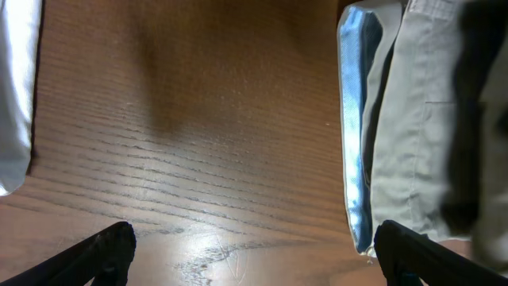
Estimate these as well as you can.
What move in the gripper's own frame would carry the fingertips to the wrinkled cloth located at (24, 42), in mm? Roughly is fine.
128 left, then 60 up, then 81 forward

